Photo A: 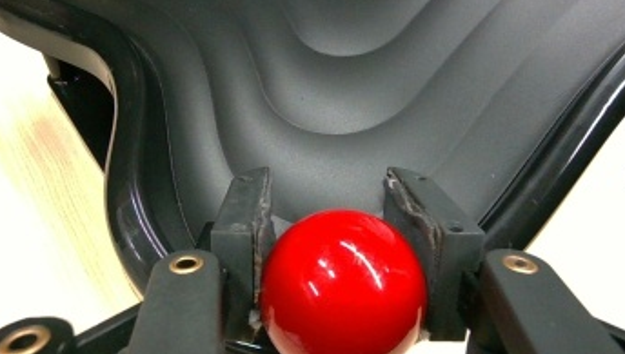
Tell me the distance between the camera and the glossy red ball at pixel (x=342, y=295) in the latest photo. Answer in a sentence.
I'd estimate 69 mm.
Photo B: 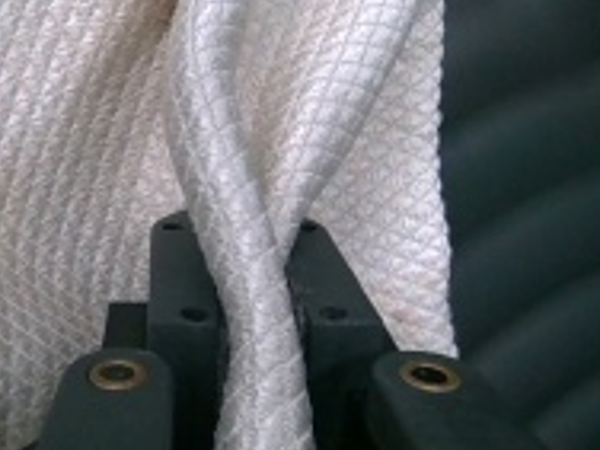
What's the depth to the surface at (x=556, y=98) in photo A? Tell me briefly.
Somewhere near 133 mm.
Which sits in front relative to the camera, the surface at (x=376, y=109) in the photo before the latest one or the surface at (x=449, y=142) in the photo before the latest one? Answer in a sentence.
It's the surface at (x=449, y=142) in the photo before the latest one.
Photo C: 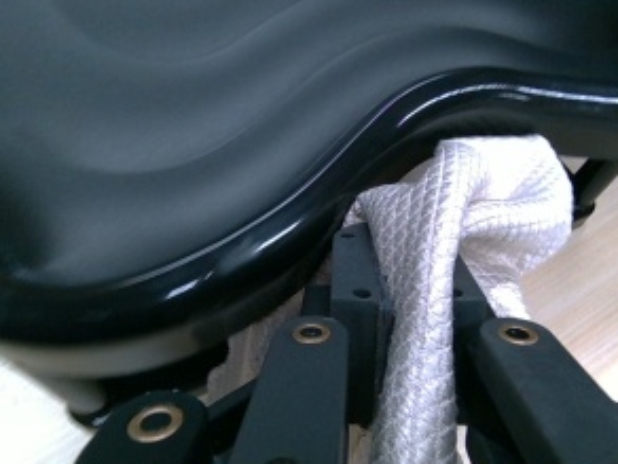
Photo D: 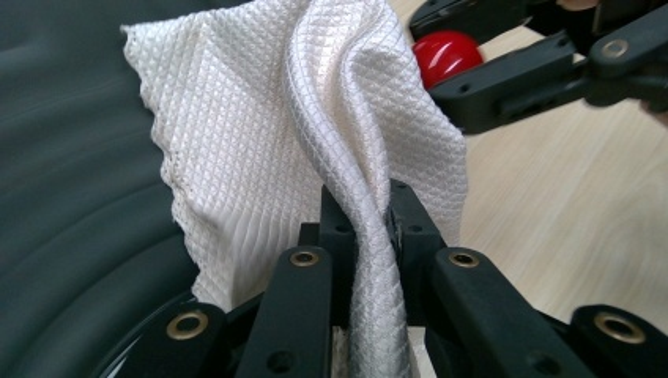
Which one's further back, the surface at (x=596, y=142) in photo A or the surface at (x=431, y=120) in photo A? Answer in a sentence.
That's the surface at (x=431, y=120) in photo A.
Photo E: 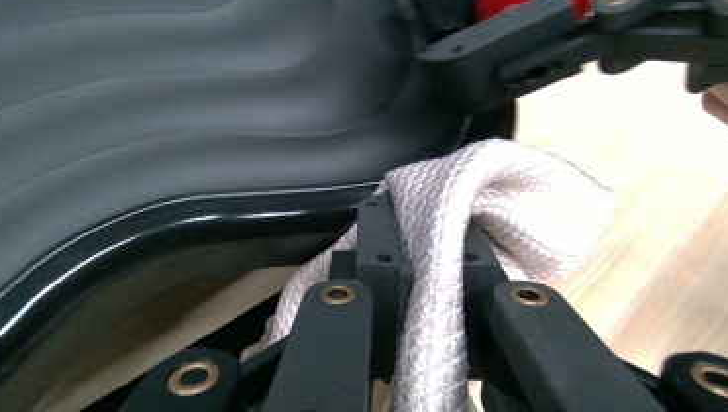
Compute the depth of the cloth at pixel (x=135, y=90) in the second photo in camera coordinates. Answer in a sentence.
It's roughly 130 mm from the lens.
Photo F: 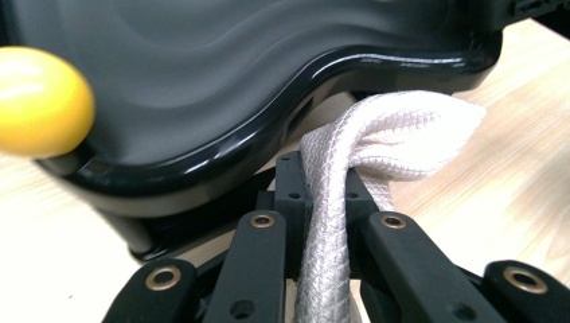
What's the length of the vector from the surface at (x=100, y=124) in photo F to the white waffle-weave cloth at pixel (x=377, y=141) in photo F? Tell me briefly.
Roughly 108 mm in a straight line.
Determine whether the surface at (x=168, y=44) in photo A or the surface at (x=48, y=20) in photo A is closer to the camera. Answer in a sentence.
The surface at (x=48, y=20) in photo A sits closer.
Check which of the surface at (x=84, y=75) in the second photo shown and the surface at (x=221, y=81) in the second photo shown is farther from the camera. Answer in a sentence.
The surface at (x=84, y=75) in the second photo shown is the farther one.
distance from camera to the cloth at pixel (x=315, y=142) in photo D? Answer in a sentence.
I'd say 91 mm.
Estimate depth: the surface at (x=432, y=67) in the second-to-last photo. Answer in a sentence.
It's 118 mm away.
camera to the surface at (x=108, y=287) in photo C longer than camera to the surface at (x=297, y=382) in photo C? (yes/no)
Yes.
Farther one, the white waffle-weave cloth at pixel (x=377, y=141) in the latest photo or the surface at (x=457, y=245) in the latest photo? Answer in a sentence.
The surface at (x=457, y=245) in the latest photo is farther.
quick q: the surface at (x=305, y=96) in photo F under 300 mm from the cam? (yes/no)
Yes.
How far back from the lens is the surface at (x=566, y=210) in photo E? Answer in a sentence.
I'd say 104 mm.
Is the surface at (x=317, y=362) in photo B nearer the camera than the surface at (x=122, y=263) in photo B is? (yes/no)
Yes.
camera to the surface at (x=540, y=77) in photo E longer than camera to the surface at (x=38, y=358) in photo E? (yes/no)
Yes.
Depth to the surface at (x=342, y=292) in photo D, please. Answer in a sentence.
It's 82 mm away.
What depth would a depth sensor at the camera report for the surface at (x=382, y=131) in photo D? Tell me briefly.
About 100 mm.
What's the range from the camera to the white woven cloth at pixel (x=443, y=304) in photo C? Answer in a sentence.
It's roughly 79 mm from the lens.
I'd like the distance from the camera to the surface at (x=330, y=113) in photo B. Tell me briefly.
Depth: 107 mm.
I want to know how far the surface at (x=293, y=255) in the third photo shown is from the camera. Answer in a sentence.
I'd say 98 mm.
